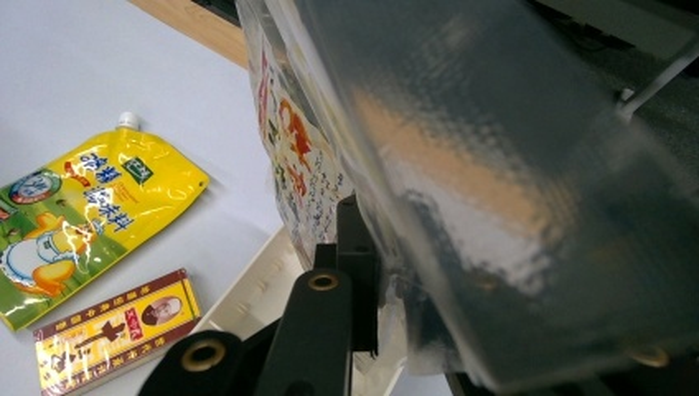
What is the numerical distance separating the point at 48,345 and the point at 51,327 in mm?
14

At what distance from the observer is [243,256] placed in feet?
1.176

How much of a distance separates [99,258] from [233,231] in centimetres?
12.0

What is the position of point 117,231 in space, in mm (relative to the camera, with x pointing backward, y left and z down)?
(-340, 221, 32)

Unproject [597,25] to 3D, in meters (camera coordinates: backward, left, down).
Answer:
(-1.359, -0.950, -0.661)

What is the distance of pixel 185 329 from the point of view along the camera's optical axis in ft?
0.982

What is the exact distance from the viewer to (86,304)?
0.321 m

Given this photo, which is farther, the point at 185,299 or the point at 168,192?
the point at 168,192

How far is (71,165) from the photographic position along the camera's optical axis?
1.208 feet

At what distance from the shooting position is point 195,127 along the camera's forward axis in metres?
0.425

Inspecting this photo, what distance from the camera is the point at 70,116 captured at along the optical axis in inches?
16.27

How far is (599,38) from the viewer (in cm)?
170.1

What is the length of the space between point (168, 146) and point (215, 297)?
0.592ft

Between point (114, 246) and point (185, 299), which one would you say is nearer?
point (185, 299)

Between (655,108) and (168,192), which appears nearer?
(168,192)

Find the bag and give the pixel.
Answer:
[495, 180]

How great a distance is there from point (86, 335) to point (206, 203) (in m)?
0.153

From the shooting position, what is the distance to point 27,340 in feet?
0.996
